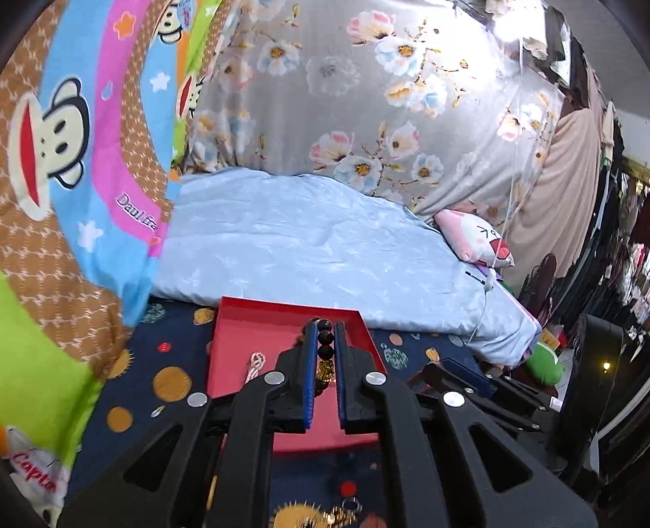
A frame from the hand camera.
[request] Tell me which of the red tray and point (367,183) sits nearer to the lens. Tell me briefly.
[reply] The red tray is closer to the camera.
